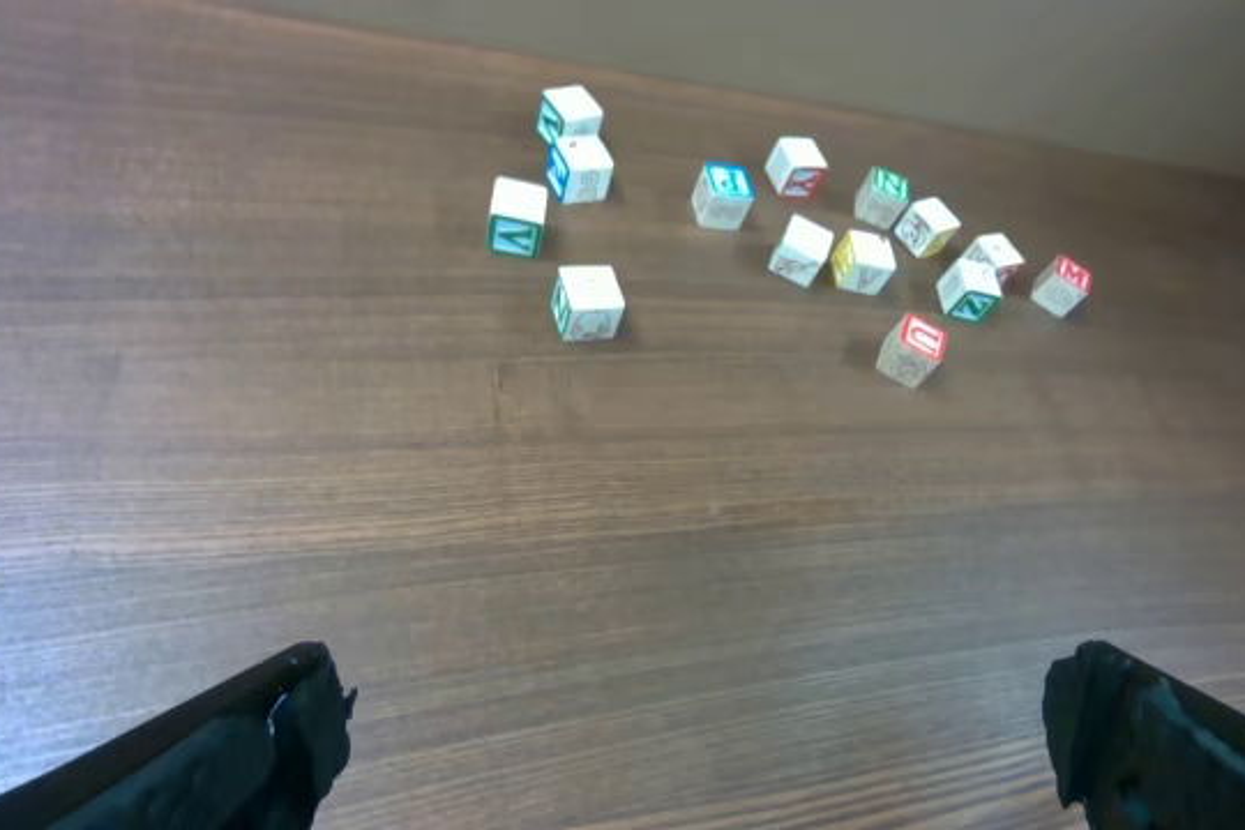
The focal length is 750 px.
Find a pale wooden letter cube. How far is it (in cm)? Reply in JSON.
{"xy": [914, 349], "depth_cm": 46.0}
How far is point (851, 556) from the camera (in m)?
0.396
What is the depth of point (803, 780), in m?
0.324
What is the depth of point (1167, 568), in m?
0.471
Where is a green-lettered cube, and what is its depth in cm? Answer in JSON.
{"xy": [517, 197], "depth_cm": 41.9}
